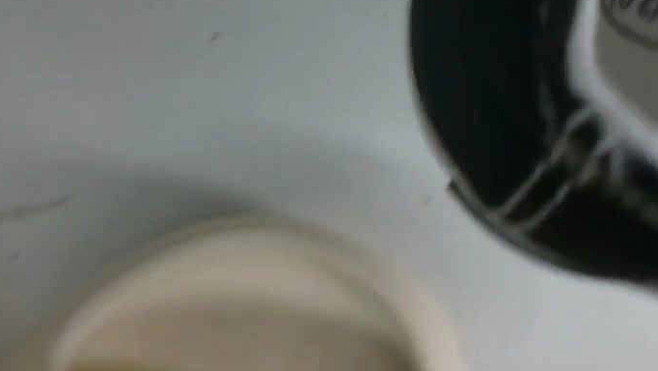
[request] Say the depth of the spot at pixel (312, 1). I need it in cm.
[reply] about 21.1cm
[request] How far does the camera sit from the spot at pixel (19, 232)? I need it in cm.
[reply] about 22.1cm
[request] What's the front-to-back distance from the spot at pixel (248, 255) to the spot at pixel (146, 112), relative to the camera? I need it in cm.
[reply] about 2.9cm
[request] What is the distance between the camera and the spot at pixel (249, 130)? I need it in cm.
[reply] about 21.2cm
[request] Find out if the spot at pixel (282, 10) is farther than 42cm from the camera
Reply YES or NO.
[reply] NO
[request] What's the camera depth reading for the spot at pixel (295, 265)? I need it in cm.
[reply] about 18.7cm
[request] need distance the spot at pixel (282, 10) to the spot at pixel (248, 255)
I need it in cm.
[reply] about 6.3cm
